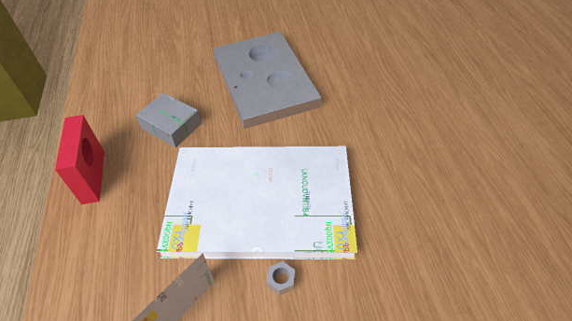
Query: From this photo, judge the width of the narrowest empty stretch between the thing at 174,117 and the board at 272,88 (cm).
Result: 5.0
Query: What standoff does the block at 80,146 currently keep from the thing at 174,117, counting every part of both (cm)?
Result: 5.5
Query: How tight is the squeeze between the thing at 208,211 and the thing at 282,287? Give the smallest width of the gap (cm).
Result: 0.9
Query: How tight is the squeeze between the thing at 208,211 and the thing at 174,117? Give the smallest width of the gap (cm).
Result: 1.5
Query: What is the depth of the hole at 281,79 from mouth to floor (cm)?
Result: 0.5
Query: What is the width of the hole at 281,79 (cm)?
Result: 3.8
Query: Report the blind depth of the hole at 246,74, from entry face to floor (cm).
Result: 0.5
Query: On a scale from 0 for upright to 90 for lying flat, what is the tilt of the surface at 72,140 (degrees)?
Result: 90
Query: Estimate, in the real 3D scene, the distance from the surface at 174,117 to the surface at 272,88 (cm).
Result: 13.6
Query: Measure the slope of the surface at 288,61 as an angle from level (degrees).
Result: 0
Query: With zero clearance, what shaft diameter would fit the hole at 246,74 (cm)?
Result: 1.8
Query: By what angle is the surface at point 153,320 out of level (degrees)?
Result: 90
